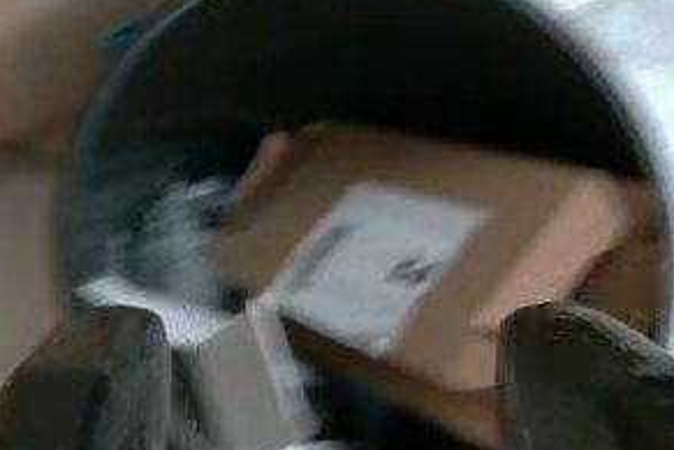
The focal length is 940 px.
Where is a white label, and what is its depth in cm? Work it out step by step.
Position in the image: (362, 270)
Edge pixels: (319, 330), (419, 193)
Span in pixels = √((419 - 319)² + (330 - 193)²) = 170 px
Real span ≈ 9.5 cm
Depth = focal length · real span / span in pixels = 940 · 9.5 / 170 = 52.5 cm
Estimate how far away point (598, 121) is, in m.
0.467
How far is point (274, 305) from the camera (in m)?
0.527
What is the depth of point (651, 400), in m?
0.072
